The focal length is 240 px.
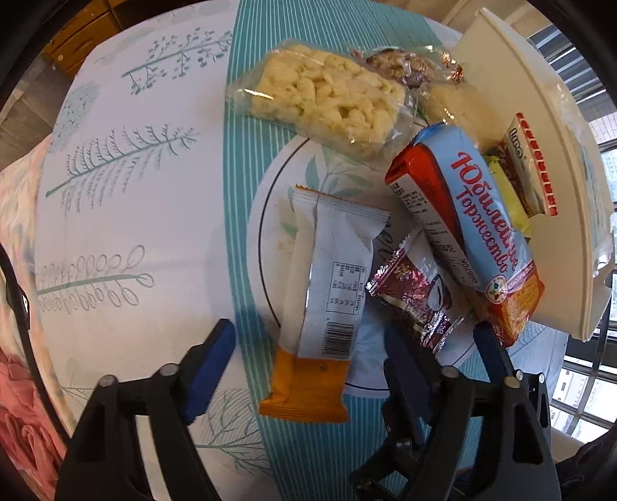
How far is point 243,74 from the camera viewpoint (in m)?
0.127

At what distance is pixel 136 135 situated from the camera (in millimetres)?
118

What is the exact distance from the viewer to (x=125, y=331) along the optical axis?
119mm

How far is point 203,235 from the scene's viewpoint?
0.127 metres

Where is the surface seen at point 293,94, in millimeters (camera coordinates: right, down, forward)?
(-7, -88, 103)

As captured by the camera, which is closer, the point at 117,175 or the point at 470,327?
the point at 117,175

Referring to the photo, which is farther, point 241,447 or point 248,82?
point 241,447

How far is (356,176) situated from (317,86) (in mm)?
60

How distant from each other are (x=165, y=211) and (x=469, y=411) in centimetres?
17.2

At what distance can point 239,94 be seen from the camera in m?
0.101

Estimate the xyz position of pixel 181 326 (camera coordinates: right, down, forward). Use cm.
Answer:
(-7.5, 3.9, 12.5)

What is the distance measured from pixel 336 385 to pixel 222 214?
0.117 metres

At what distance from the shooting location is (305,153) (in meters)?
0.134

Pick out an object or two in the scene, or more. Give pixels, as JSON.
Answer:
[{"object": "yellow-green wrapper", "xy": [509, 197]}]

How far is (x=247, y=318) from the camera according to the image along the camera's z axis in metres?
0.130

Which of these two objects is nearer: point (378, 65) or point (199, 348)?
point (199, 348)

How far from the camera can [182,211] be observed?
0.408 feet

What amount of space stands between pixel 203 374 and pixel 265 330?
2.19 inches
